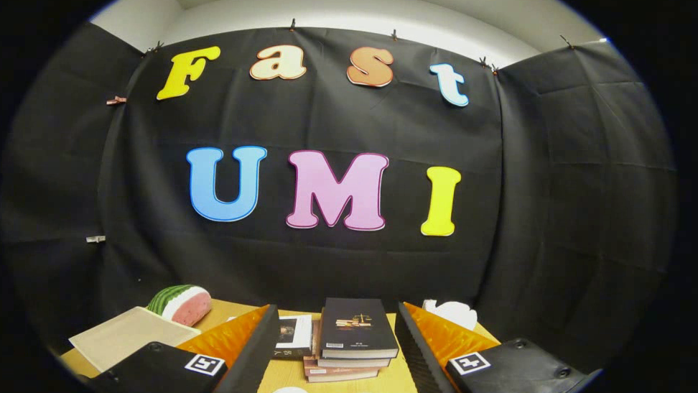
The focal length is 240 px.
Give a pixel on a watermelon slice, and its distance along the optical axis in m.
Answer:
[181,302], 0.472 m

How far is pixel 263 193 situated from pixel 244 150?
208 millimetres

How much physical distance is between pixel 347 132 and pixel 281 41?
64.9 centimetres

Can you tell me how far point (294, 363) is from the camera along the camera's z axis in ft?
1.376

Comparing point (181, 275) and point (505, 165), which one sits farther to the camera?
point (505, 165)

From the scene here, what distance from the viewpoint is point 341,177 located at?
86.9 cm

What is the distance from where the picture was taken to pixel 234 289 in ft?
2.632

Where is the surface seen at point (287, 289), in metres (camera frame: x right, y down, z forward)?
(-0.240, 0.414, 0.835)

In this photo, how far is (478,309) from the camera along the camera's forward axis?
0.932 meters

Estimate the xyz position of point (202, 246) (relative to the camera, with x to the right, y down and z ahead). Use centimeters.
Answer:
(-59.3, 22.1, 80.0)

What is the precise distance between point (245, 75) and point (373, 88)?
557mm

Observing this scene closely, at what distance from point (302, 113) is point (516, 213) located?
1061 mm

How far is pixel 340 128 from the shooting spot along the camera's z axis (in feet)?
2.859

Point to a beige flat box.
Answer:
(123,335)

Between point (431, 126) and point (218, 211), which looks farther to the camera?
point (431, 126)

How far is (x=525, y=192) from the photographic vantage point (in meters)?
0.879

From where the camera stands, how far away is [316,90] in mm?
864

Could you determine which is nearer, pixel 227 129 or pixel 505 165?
pixel 227 129

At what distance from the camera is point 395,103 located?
90.6 cm
